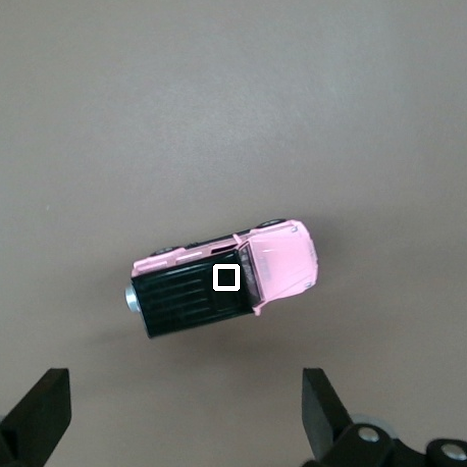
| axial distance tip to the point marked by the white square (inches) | 3.4 |
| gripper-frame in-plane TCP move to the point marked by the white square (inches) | right 0.8; up 0.9 |
